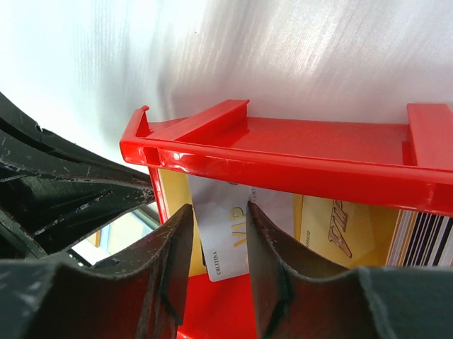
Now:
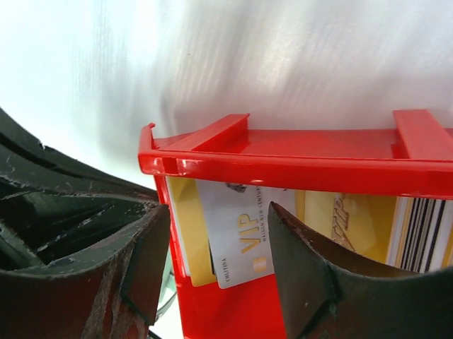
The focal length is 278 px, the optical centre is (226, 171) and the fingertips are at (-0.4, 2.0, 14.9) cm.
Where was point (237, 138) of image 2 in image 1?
[234, 125]
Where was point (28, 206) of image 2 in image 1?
[25, 190]
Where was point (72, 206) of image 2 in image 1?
[70, 191]
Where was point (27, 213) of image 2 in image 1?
[24, 197]
